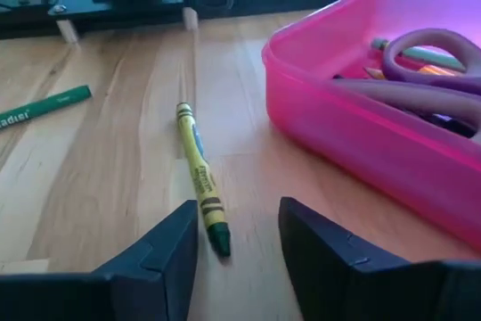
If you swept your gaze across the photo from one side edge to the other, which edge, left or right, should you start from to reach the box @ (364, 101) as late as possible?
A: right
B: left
B

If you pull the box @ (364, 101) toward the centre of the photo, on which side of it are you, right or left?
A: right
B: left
B

